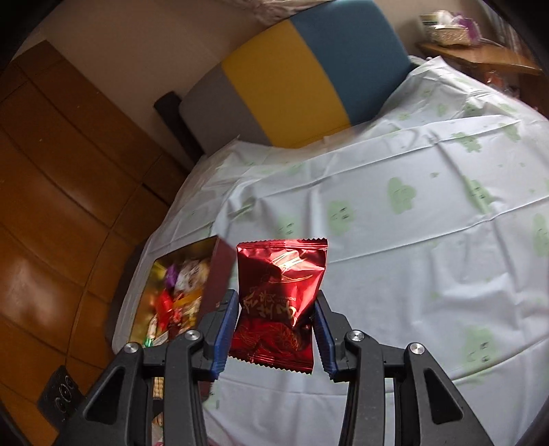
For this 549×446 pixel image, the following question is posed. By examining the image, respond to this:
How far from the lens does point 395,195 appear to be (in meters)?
0.264

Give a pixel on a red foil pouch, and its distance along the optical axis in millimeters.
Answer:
(279,295), 110 millimeters

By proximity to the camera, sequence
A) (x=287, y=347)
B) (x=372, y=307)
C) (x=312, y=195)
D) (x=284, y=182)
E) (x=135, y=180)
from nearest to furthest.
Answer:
1. (x=287, y=347)
2. (x=372, y=307)
3. (x=312, y=195)
4. (x=284, y=182)
5. (x=135, y=180)

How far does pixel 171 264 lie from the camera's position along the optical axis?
489mm

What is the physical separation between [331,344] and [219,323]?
5.0 cm

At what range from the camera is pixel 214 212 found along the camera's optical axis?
0.529 m

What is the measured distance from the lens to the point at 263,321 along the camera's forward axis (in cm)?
10.8

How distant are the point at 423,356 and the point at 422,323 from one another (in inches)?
5.73

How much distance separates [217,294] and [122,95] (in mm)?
1626

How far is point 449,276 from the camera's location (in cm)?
16.8

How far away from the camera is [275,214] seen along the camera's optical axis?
37.9 cm

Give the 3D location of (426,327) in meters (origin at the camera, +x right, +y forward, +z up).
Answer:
(0.156, 0.159, -0.090)

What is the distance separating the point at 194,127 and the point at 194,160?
25.6 cm

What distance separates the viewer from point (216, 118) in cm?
89.1

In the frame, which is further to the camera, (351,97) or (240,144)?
(240,144)

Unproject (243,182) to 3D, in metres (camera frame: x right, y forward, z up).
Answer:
(-0.078, 0.549, 0.153)

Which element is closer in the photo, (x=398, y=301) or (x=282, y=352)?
(x=282, y=352)

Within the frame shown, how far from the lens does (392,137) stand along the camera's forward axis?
0.322 m
